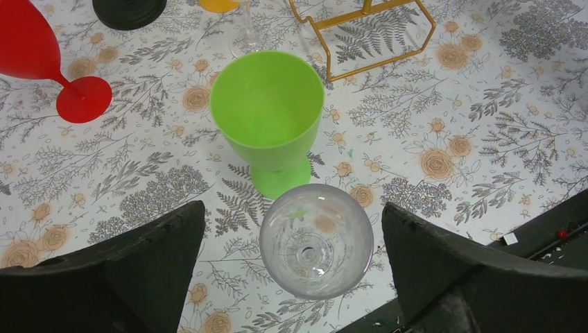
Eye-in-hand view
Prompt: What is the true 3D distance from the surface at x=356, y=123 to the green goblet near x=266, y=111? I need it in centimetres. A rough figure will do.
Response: 15cm

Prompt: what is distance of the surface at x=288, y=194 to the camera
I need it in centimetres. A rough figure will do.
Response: 14cm

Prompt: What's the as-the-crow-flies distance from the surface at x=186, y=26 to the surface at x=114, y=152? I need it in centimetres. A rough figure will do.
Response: 22cm

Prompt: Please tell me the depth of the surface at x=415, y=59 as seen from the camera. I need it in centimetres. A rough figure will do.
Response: 43cm

